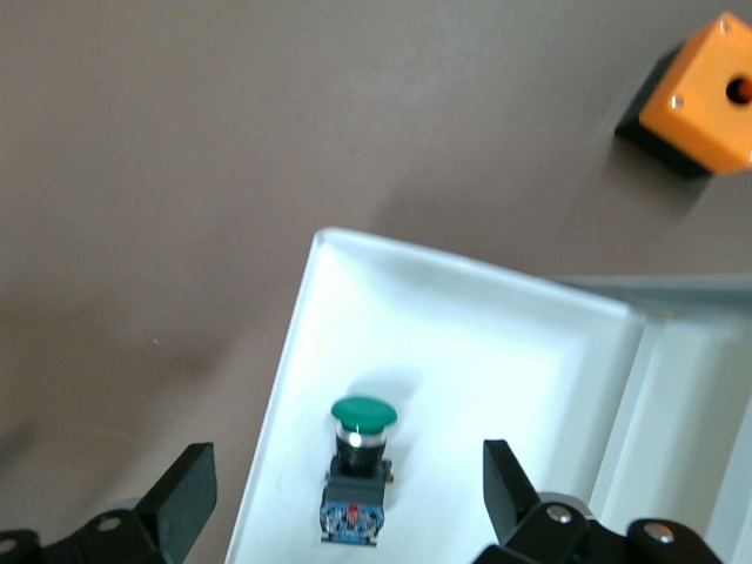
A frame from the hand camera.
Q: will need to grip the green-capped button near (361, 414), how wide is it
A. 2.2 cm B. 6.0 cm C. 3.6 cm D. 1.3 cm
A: C
